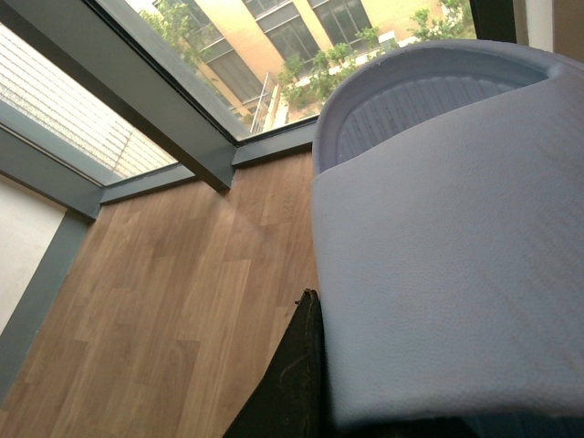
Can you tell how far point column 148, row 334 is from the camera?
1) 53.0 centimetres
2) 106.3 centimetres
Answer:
2
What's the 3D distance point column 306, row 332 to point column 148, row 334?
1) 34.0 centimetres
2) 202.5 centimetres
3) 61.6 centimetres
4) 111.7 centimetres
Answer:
4
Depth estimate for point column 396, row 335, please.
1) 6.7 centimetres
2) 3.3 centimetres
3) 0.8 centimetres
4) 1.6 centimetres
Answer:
1
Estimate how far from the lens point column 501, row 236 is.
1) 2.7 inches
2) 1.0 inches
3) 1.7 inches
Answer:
1
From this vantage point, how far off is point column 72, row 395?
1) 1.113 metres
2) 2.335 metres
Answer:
1
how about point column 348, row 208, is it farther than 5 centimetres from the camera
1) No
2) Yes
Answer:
2
